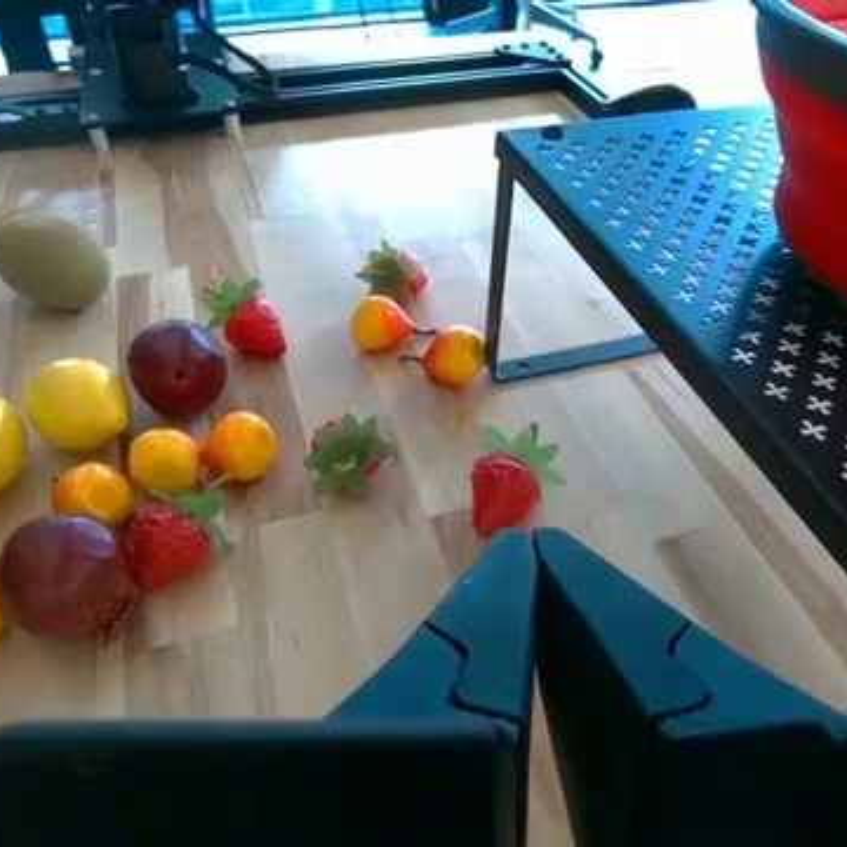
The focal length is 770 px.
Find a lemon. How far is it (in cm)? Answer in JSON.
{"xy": [74, 389], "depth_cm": 35.0}
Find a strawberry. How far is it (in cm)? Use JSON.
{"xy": [243, 309], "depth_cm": 41.7}
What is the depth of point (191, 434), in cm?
38.1
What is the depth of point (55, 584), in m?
0.273
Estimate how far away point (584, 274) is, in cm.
50.0
